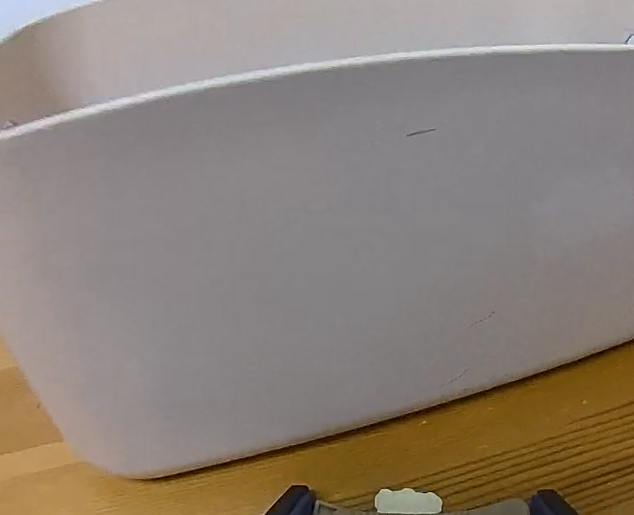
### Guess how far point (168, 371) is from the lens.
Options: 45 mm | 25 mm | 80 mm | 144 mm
144 mm

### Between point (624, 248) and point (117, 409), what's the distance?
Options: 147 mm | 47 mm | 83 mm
147 mm

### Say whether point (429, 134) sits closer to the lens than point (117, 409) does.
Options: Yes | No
Yes

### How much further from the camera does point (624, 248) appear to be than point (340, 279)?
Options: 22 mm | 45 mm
22 mm

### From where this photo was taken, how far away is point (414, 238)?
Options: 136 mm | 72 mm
136 mm

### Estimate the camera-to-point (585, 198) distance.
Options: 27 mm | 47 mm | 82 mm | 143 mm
143 mm

